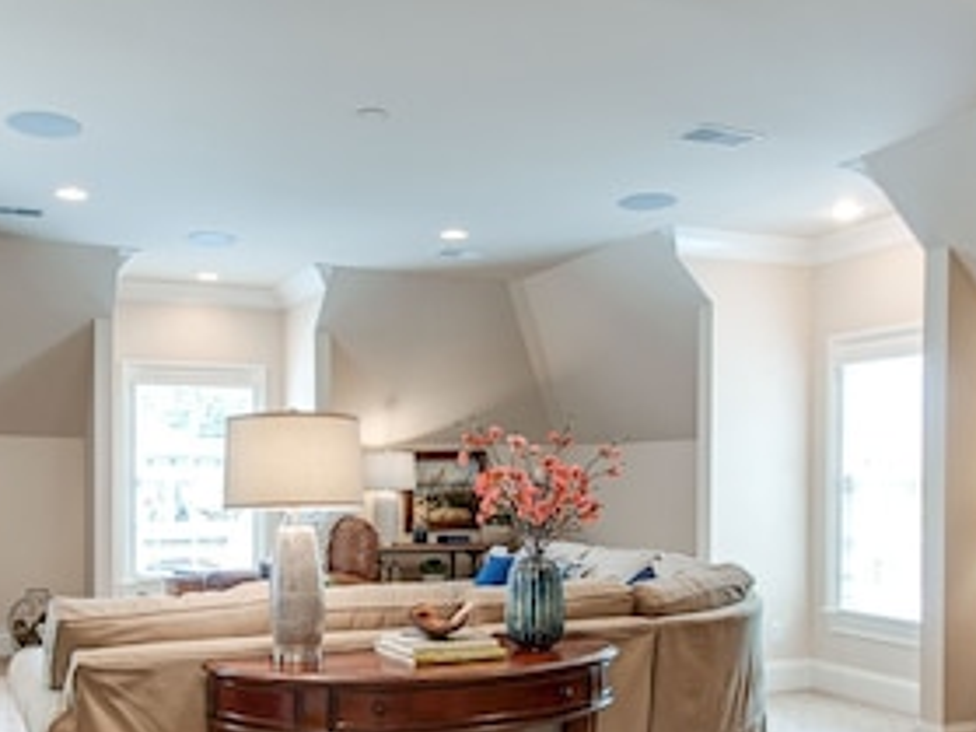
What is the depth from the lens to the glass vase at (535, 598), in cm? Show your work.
Edges: (534, 546), (534, 652)
Physical size across the line of sight ≈ 32.2 cm
Size in pixels = 652 - 546 = 106 px
Focal length ≈ 1060 px
Depth = focal length × physical size / size in pixels = 1060 × 32.2 / 106 = 322.0 cm
